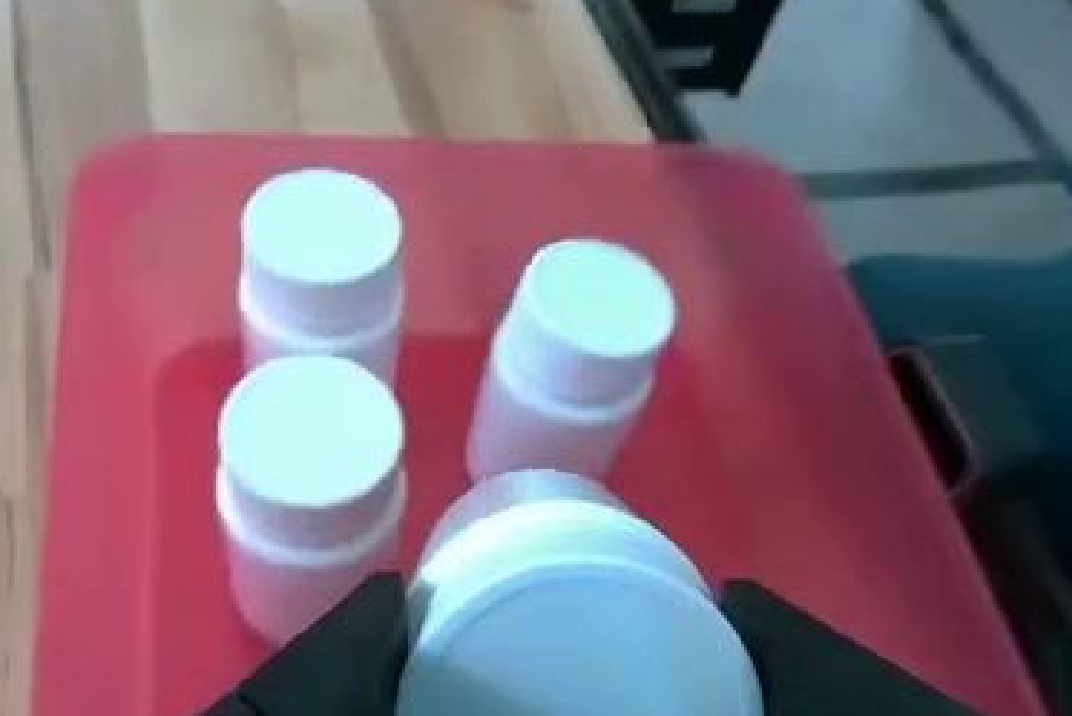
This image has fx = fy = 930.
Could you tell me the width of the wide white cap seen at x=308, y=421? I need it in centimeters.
3.5
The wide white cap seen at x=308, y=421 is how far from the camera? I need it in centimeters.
18.8
